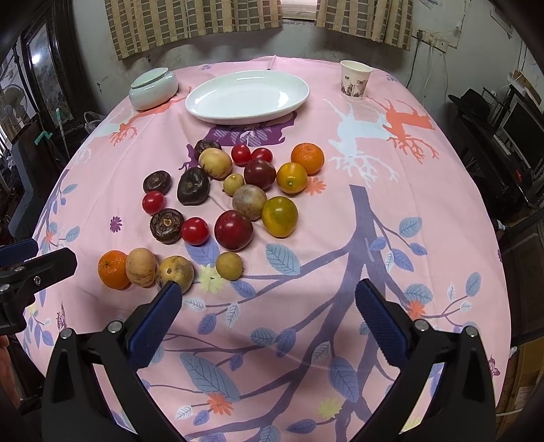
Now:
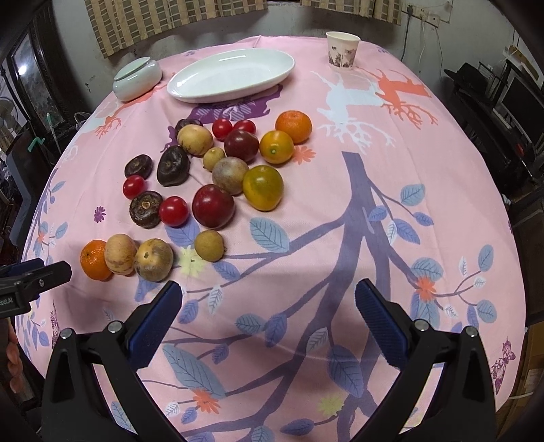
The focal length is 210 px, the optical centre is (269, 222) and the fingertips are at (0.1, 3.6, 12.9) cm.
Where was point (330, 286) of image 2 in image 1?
[333, 306]
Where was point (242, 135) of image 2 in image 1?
[261, 165]
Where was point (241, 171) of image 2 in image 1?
[261, 200]
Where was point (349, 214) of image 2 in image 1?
[352, 244]
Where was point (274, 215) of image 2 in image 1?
[288, 242]
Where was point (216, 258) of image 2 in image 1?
[235, 278]
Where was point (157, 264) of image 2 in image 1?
[180, 280]
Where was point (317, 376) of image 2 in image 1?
[319, 383]
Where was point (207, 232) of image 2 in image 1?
[227, 253]
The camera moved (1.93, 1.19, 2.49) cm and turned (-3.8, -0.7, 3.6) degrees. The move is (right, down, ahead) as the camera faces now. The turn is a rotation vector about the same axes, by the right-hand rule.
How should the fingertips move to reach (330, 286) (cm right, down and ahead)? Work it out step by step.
Match in image 1: (333, 306)
Lens distortion: too large to triangulate
Depth by eye ≈ 17.0 cm
Right of the camera ≈ 5.3 cm
Down from the camera ≈ 5.6 cm
From the fingertips = (right, down, depth) − fingertips = (5.3, 5.6, 17.0) − (0.1, 3.6, 12.9) = (5.2, 2.0, 4.1) cm
Between the fingers? no
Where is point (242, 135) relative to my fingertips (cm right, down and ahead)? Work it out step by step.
Match in image 1: (261, 165)
Lens distortion: too large to triangulate
Depth by eye ≈ 21.5 cm
Right of the camera ≈ -3.0 cm
Down from the camera ≈ -9.5 cm
From the fingertips = (right, down, depth) − fingertips = (-3.0, -9.5, 21.5) − (0.1, 3.6, 12.9) = (-3.1, -13.1, 8.6) cm
Between the fingers? no
